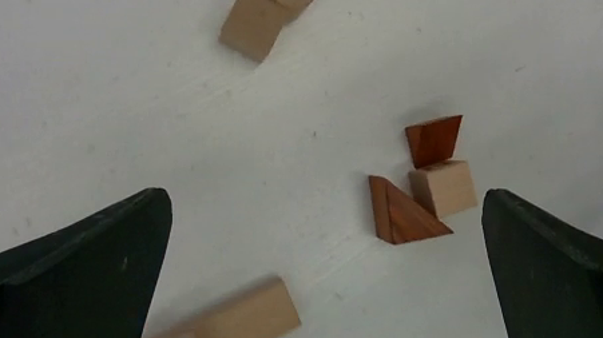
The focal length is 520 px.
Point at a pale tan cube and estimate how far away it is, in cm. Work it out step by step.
Position in the image: (443, 186)
Edge pixels: (436, 165), (450, 214)
Size in the image = √((450 - 436)² + (214 - 165)²) = 51 px
Physical size ≈ 3.2 cm
Distance = focal length · physical size / size in the image = 520 · 3.2 / 51 = 32.6 cm
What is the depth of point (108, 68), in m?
0.300
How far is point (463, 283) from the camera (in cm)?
36.2
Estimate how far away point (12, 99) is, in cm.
28.5
